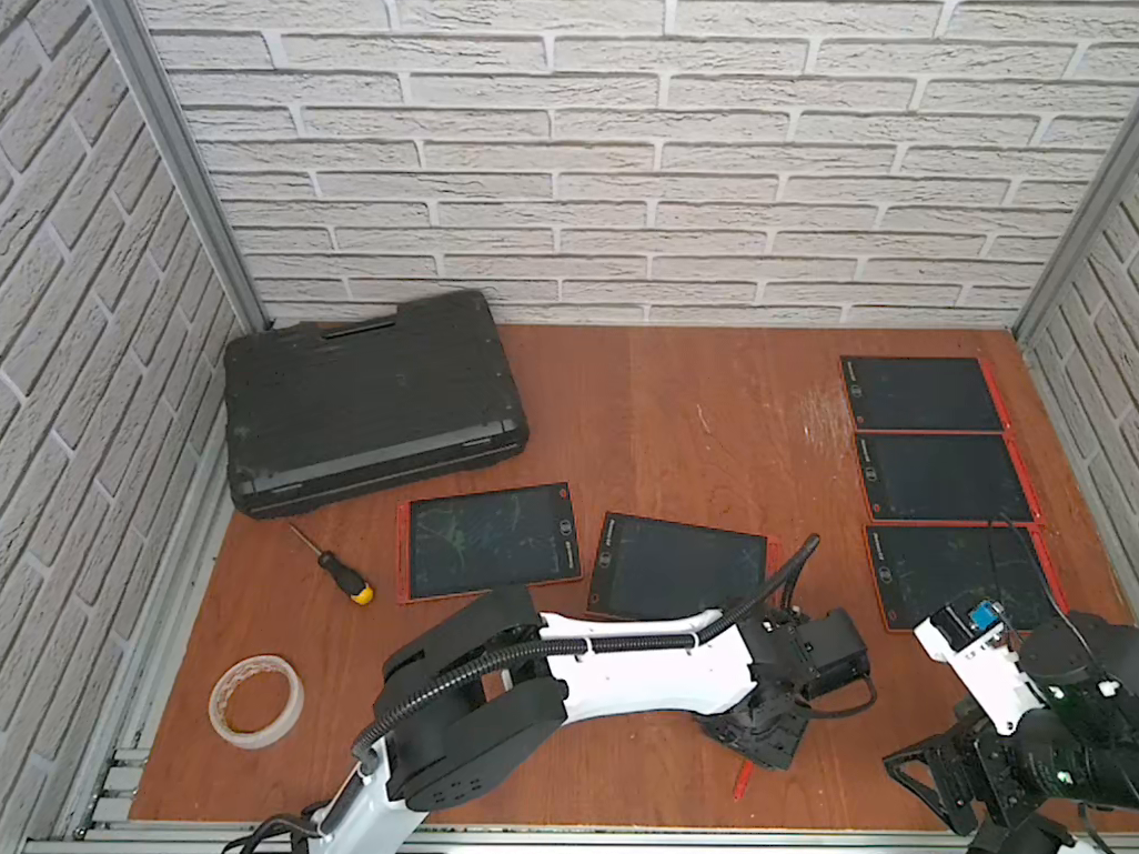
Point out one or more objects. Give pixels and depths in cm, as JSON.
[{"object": "black screwdriver", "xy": [361, 593], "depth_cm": 93.3}, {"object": "black plastic tool case", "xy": [424, 388], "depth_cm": 108.0}, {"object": "white tape roll", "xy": [241, 667], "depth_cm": 87.9}]
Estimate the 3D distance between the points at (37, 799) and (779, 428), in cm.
93.7
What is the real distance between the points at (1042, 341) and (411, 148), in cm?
98.0
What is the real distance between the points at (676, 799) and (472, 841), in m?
0.334
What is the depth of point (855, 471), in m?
1.065
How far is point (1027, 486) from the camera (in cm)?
105.7
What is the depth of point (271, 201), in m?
1.105
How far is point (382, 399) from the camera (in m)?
1.060
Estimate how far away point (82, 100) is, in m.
0.847
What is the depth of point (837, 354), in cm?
119.8
